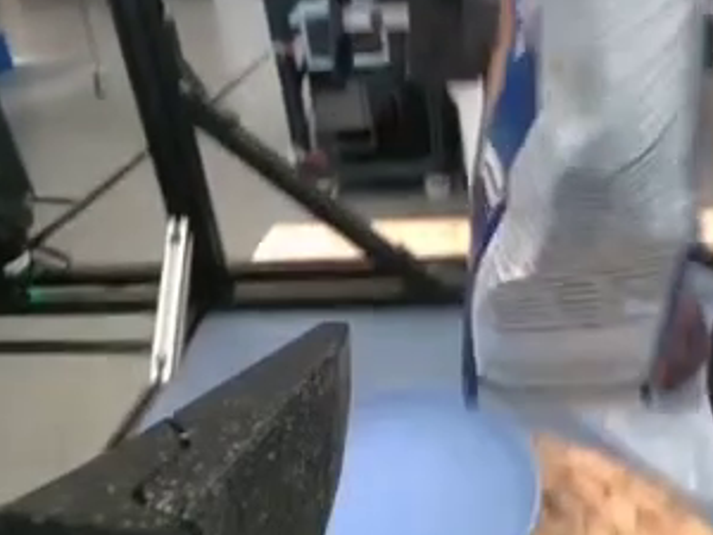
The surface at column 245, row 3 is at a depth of 4.43 m.
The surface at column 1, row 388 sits 2.21 m from the camera.
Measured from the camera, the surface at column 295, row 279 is 0.80 m away.
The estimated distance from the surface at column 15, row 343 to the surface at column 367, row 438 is 2.11 m.
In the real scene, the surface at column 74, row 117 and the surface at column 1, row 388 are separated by 2.28 m, point to point.
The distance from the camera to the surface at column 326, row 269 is 0.80 m.
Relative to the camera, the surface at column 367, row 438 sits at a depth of 0.56 m.
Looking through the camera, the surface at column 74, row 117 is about 4.14 m away.
